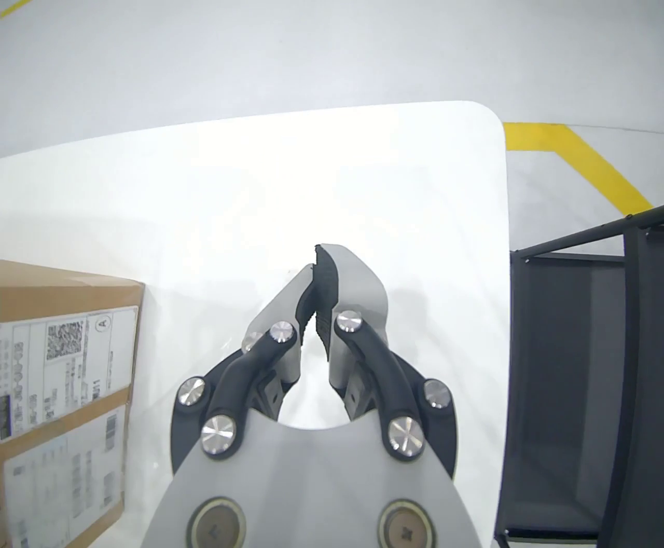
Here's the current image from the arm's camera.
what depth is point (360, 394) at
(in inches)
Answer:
3
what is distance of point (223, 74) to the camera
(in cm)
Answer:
93
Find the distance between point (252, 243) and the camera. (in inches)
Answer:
8
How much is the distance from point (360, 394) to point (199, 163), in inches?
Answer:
9
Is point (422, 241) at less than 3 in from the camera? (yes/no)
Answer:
No.
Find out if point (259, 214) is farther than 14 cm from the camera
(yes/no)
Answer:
Yes.
